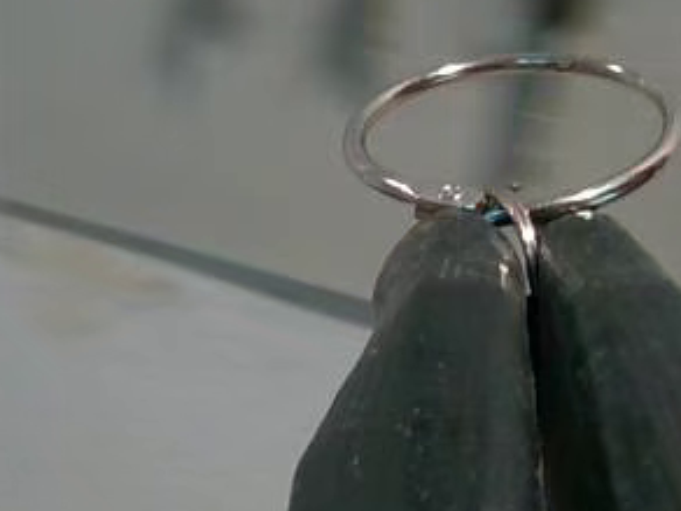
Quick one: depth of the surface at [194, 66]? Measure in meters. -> 0.35
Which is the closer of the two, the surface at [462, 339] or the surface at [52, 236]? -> surface at [462, 339]
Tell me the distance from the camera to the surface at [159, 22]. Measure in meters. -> 0.35
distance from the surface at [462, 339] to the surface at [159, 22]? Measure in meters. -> 0.31
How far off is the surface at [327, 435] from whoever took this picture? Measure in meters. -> 0.07
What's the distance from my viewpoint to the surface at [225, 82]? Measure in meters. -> 0.35
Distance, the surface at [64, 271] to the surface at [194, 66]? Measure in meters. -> 0.12
